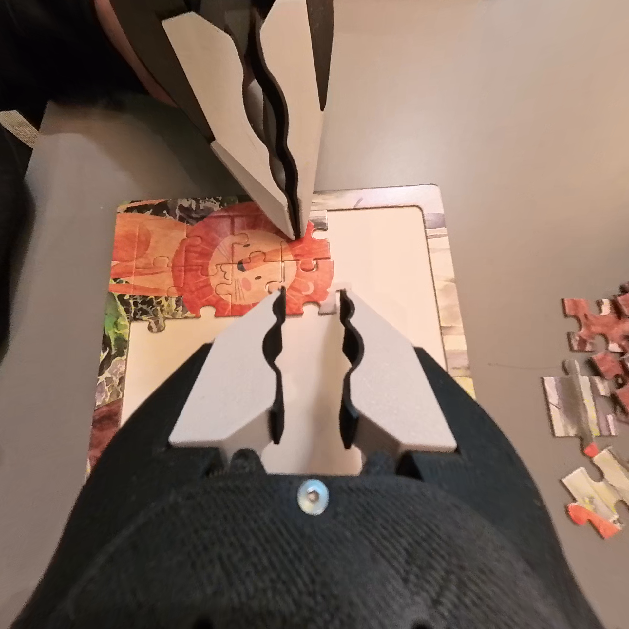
whats closer to the camera the spot at pixel (x=139, y=402) or the spot at pixel (x=524, y=63)
Answer: Measured from the camera, the closer of the spot at pixel (x=139, y=402) and the spot at pixel (x=524, y=63) is the spot at pixel (x=139, y=402).
Estimate the camera's range to the spot at pixel (x=40, y=326). Use centimeters.
Answer: The spot at pixel (x=40, y=326) appears at a camera distance of 16.3 cm.
As seen in the photo, which lies farther from the camera: the spot at pixel (x=432, y=154) or the spot at pixel (x=281, y=11)?
Answer: When the spot at pixel (x=432, y=154) and the spot at pixel (x=281, y=11) are compared by camera distance, the farther is the spot at pixel (x=432, y=154).
Quick one: depth of the spot at pixel (x=75, y=64) (centimeters)?
Answer: Judging by eye, the spot at pixel (x=75, y=64) is 18.0 cm from the camera.
Along the viewing direction, how far away is the spot at pixel (x=213, y=8) (centimeters)?
Answer: Measured from the camera, the spot at pixel (x=213, y=8) is 11.1 cm away.
